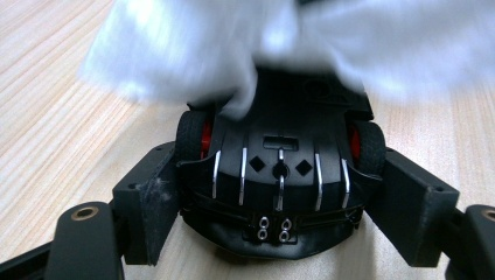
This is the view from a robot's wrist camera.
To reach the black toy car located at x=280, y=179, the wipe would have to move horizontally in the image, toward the right.
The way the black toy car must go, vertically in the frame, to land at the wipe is up.
